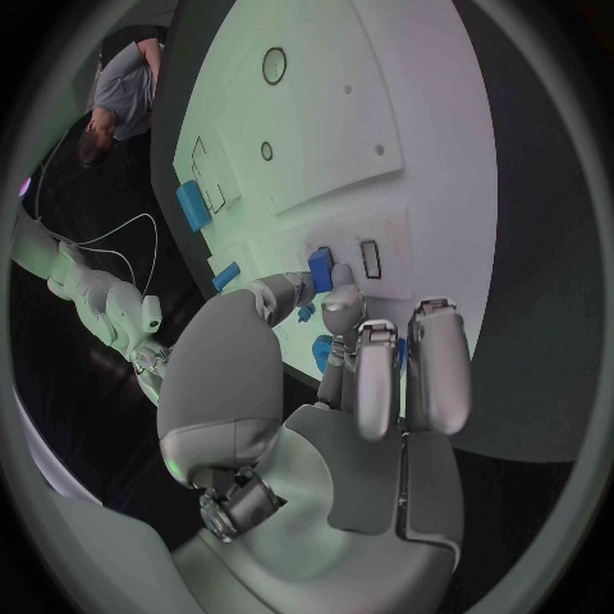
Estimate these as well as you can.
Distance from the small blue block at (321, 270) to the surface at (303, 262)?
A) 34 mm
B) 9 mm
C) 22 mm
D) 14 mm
A) 34 mm
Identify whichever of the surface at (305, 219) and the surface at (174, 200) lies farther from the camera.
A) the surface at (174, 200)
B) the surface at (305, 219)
A) the surface at (174, 200)
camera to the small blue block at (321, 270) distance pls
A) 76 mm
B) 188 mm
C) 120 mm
C) 120 mm
